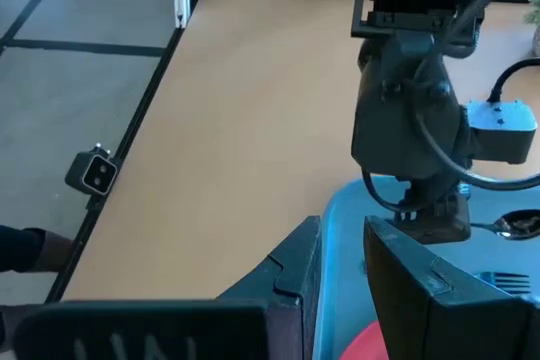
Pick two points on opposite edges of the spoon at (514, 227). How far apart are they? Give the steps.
Physical span: about 2.7 cm
Opposite edges: (512, 212), (516, 239)
Span in the image = sqrt((516 - 512)^2 + (239 - 212)^2) = 27 px
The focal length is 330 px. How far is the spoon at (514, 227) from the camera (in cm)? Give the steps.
Distance from the camera = focal length * physical span / span in the image = 330 * 2.7 / 27 = 33.0 cm
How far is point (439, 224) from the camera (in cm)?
22.6
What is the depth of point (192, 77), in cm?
54.5
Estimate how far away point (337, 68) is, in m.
0.541
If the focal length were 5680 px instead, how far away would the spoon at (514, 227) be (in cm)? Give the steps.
Distance from the camera = focal length * physical span / span in the image = 5680 * 2.7 / 27 = 568.0 cm
